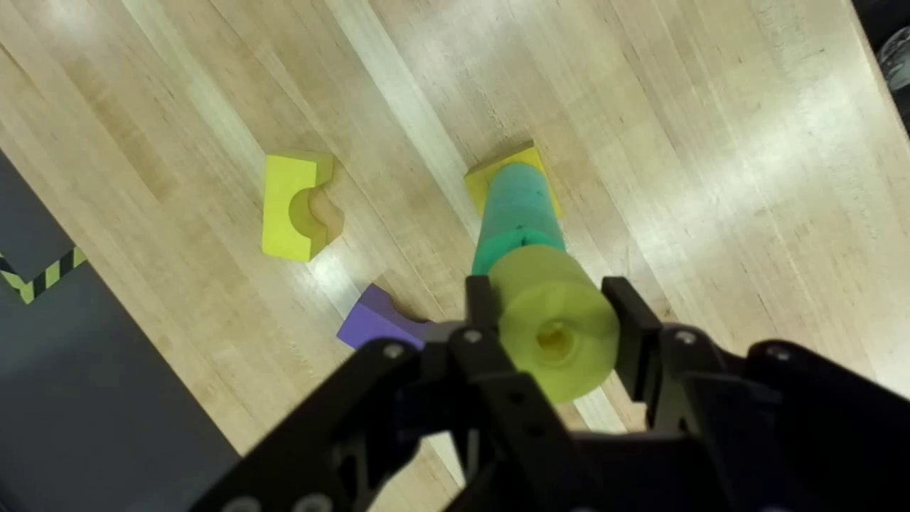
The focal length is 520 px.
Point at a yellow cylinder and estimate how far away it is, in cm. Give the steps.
Position in the image: (557, 321)
Opposite edges: (502, 257), (600, 383)
Span in pixels = sqrt((600 - 502)^2 + (383 - 257)^2) = 160 px
Real span: about 4.9 cm
Distance from the camera = focal length * real span / span in pixels = 520 * 4.9 / 160 = 15.9 cm
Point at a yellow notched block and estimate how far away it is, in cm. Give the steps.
Position in the image: (298, 171)
Opposite edges: (291, 258), (300, 152)
Span in pixels = sqrt((300 - 291)^2 + (258 - 152)^2) = 106 px
Real span: about 7.8 cm
Distance from the camera = focal length * real span / span in pixels = 520 * 7.8 / 106 = 38.3 cm
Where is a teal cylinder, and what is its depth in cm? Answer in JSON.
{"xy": [520, 215], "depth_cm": 21.4}
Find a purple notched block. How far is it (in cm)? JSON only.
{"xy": [374, 321], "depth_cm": 39.4}
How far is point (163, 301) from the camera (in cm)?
46.1
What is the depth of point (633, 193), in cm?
37.9
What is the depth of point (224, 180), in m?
0.418
